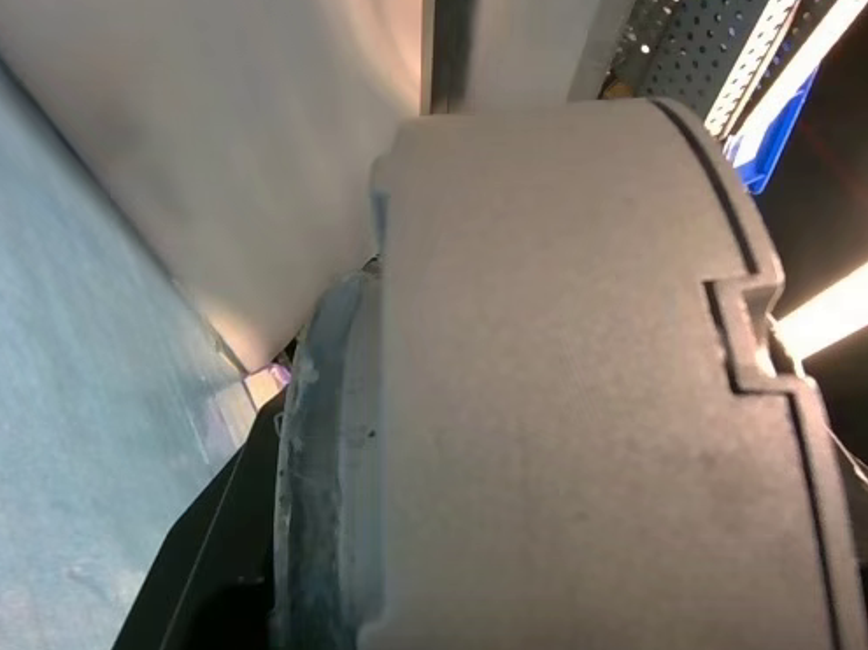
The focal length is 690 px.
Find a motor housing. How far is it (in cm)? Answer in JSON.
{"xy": [590, 423], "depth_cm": 6.1}
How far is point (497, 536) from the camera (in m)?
0.059
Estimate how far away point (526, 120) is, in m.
0.076
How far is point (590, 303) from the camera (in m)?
0.064
